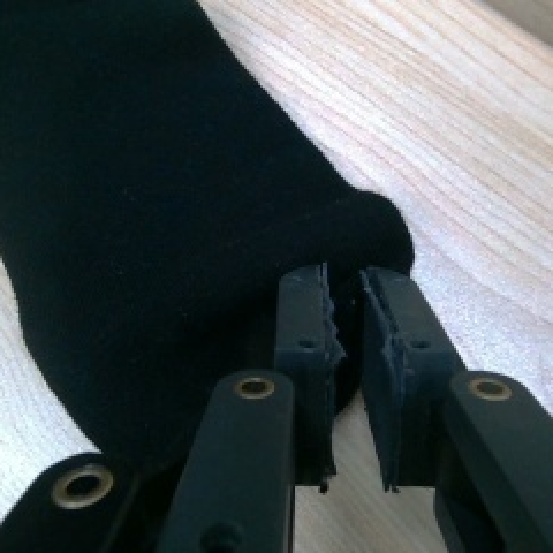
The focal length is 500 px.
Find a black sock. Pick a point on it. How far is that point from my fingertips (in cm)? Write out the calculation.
Where the fingertips would meet: at (340, 305), depth: about 11.2 cm
Black sock: at (160, 197), depth: about 11.5 cm
Forward = object depth - fingertip depth = 11.5 - 11.2 = 0.3 cm
Right of the fingertips: about -4.1 cm
Down from the fingertips: about -2.5 cm
Distance = sqrt(forward^2 + right^2 + down^2) = sqrt(0.3^2 + (-4.1)^2 + (-2.5)^2) = 4.8 cm
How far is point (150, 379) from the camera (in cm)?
9.5
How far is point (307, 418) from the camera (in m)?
0.072
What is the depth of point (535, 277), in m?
0.116
